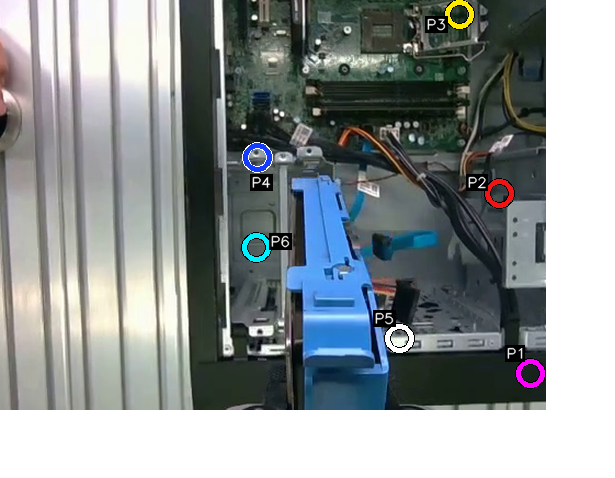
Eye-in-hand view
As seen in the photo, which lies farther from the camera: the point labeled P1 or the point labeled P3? The point labeled P3
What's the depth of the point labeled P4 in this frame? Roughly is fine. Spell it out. Thirty centimetres
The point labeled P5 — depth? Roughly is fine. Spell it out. Twenty-nine centimetres
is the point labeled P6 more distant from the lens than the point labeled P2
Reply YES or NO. YES
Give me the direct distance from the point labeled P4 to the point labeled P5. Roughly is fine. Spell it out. Sixteen centimetres
